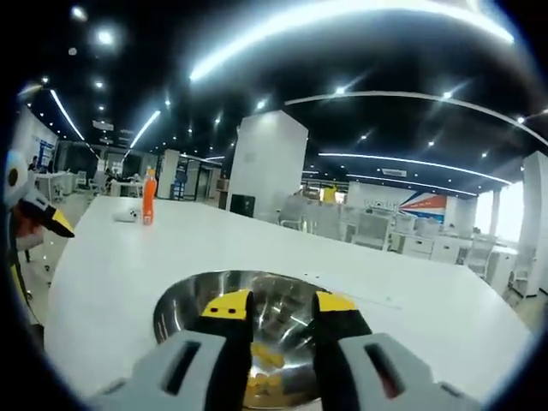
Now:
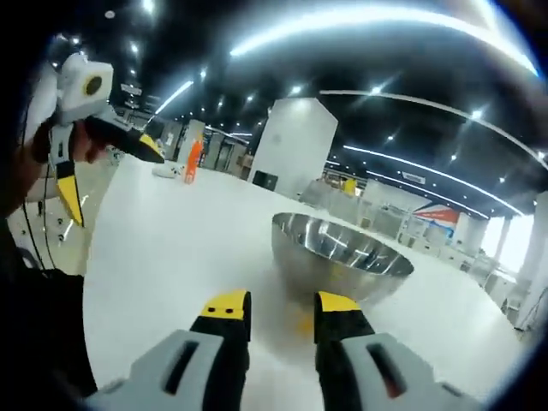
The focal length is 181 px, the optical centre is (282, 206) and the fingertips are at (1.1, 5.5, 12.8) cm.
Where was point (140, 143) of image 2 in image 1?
[54, 221]
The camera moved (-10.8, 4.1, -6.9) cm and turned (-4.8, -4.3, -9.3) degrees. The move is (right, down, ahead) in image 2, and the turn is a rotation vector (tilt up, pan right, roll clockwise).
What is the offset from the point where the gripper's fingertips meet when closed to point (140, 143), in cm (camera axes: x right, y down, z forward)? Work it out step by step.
Match in image 1: (54, 221)
Lens distortion: too large to triangulate
Depth by eye ≈ 16.8 cm
Right of the camera ≈ -18.0 cm
Down from the camera ≈ -8.1 cm
Offset = (right, down, depth) − fingertips = (-18.0, -8.1, 16.8) − (1.1, 5.5, 12.8) = (-19.1, -13.6, 4.0) cm
Would the fingertips close on that exact spot? no
